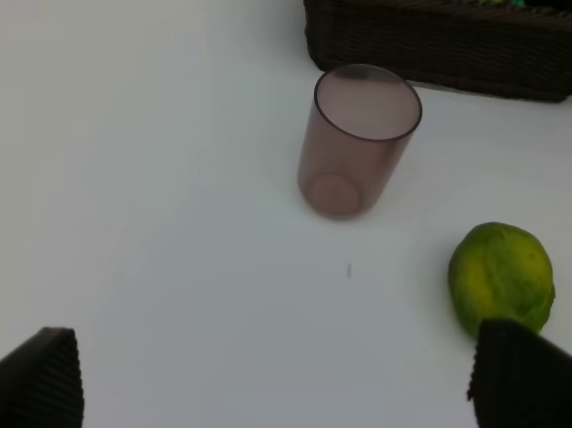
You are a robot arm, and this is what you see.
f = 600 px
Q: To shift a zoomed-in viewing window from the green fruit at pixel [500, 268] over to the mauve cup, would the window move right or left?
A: left
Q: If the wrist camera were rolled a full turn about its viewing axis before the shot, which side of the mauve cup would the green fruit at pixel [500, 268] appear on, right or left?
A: right
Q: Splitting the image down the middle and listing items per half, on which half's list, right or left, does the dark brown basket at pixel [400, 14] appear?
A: right
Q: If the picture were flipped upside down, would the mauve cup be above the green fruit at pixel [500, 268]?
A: no
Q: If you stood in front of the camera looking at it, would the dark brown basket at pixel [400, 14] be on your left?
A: yes
